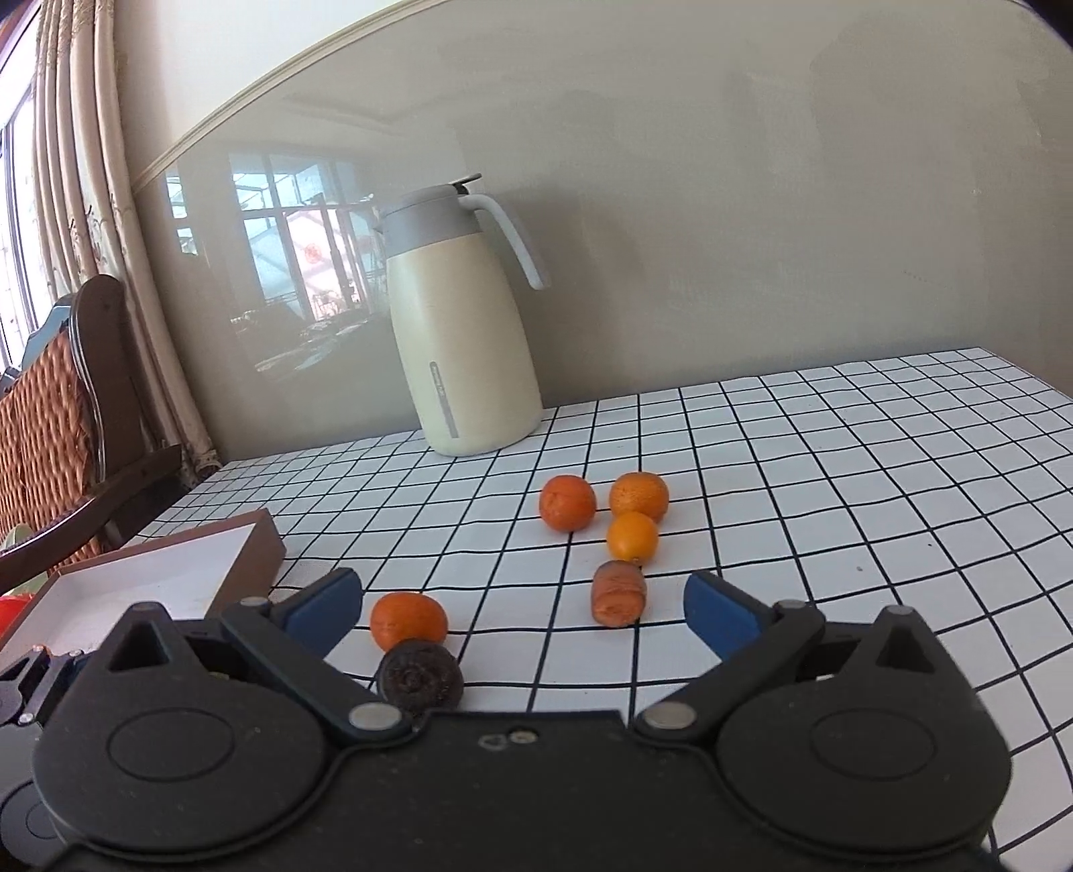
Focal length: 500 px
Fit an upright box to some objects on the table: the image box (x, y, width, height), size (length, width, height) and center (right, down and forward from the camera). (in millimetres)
reddish brown fruit: [591, 561, 55, 67]; [26, 22, 27]; [43, 83, 243] mm

